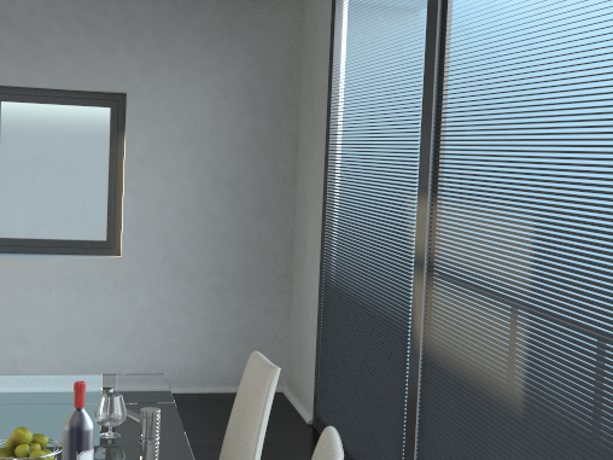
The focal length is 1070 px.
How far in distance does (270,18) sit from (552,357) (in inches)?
178

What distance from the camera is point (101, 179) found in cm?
733

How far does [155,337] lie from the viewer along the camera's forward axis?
7.27 m

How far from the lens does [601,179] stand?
296cm

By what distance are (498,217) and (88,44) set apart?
4.04 meters

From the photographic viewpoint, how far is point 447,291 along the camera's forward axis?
4.30 meters

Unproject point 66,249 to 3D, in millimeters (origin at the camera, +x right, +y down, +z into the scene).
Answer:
(-1605, 130, 7309)

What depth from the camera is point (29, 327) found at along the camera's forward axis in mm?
7103

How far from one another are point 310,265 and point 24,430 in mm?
4005

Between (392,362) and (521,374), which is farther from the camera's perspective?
(392,362)

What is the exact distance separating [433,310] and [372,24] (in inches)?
71.7

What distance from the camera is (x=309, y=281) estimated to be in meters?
6.81

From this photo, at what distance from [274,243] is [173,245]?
69 centimetres

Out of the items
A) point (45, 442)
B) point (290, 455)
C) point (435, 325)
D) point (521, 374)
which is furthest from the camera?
point (290, 455)

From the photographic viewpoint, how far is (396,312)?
493 cm

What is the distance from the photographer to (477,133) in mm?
4014

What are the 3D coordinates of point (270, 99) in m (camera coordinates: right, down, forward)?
(-0.24, -0.89, 7.30)

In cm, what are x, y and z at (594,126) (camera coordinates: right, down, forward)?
(82, -30, 302)

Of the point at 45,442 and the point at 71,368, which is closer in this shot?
the point at 45,442

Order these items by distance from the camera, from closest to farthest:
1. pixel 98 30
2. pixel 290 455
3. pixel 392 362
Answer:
pixel 392 362, pixel 290 455, pixel 98 30

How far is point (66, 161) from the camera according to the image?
7.28 metres

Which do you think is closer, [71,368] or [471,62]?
[471,62]

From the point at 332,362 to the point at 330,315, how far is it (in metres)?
0.29
